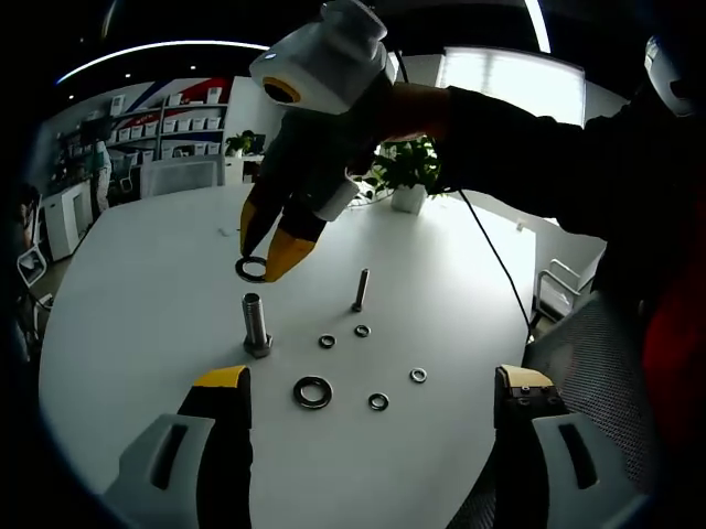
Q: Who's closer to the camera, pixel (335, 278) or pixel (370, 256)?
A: pixel (335, 278)
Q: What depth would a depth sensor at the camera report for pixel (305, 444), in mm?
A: 145 millimeters
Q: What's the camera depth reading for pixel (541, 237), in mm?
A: 1975 millimeters
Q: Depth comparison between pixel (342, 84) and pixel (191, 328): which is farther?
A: pixel (191, 328)
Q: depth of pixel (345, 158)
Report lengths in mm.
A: 137 millimeters
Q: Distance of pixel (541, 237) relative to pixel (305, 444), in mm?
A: 2714 millimeters
